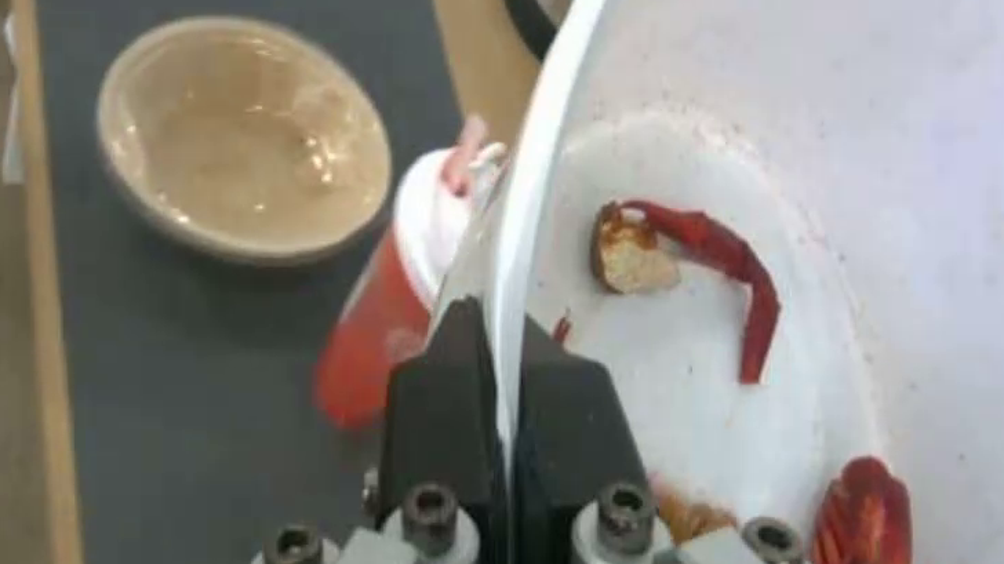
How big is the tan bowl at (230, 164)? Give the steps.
True span ≈ 17.4 cm
Edge pixels: (191, 245), (296, 34)
Apparent span = √((296 − 191)² + (245 − 34)²) = 236 px
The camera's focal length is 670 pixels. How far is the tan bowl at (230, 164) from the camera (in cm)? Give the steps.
Distance from the camera = focal length × true span ÷ apparent span = 670 × 17.4 ÷ 236 = 49.4 cm
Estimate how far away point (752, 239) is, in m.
0.22
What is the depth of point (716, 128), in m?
0.21
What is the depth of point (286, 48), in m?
0.53
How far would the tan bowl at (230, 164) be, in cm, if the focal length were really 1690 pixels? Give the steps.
Distance from the camera = focal length × true span ÷ apparent span = 1690 × 17.4 ÷ 236 = 124.6 cm
